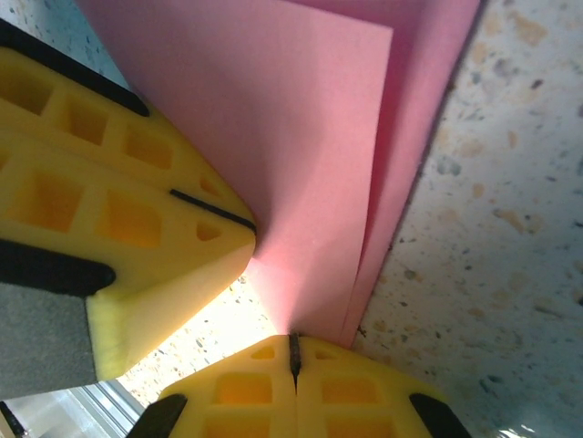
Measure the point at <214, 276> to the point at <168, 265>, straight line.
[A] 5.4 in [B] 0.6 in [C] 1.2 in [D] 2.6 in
[B]

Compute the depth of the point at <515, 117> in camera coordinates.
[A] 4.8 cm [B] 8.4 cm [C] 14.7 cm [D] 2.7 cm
[A]

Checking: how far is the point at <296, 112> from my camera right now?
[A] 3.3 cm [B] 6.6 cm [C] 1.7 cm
[B]

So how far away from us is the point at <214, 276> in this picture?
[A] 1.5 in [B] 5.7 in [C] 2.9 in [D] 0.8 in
[C]

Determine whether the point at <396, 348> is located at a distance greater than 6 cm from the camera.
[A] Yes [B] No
[A]

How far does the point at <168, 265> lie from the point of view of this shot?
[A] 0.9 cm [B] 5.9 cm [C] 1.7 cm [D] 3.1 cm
[B]

